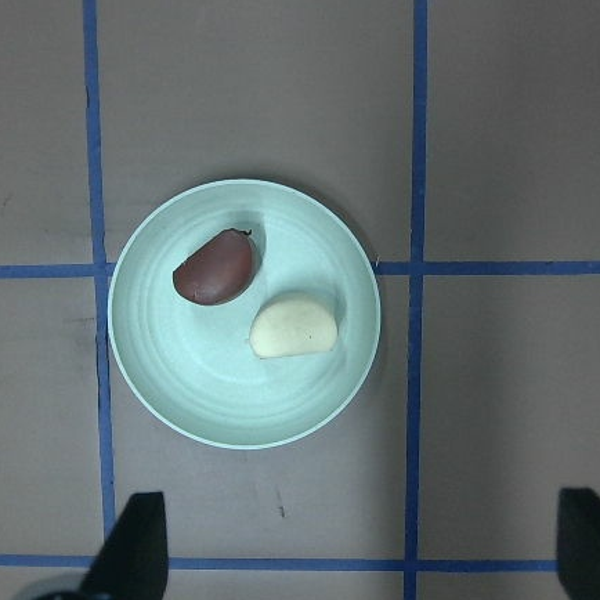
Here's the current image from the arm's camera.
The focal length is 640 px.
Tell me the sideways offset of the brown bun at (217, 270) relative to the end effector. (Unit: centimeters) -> left 7.6 cm
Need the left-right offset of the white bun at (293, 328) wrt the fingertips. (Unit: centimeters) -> left 2.3 cm
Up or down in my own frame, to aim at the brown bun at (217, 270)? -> up
